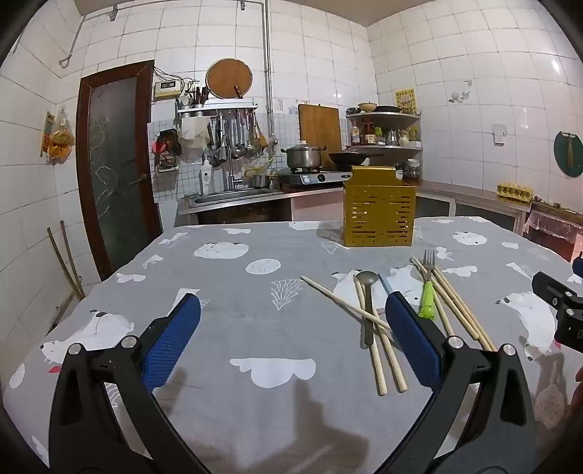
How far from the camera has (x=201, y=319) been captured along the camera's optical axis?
0.250 metres

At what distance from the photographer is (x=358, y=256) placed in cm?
40.7

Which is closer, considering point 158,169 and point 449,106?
point 158,169

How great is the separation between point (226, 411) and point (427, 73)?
253.0 centimetres

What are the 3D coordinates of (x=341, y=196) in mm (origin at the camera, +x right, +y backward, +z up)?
(340, -1481, 240)

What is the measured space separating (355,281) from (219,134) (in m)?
1.494

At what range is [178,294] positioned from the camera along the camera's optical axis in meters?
0.299

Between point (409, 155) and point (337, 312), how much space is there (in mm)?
2206

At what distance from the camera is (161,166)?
1225 millimetres

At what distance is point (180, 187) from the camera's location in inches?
57.87

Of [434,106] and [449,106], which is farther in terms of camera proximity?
[434,106]

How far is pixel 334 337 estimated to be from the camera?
0.217m

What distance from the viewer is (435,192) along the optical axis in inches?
51.11

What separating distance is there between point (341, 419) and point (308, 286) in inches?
8.20

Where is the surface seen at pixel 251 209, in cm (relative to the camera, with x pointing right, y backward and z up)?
(-22.3, -124.9, 12.9)

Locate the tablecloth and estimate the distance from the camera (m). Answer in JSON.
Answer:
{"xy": [226, 328], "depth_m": 0.236}

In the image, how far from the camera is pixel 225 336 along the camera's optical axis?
224mm

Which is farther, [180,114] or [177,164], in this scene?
[177,164]
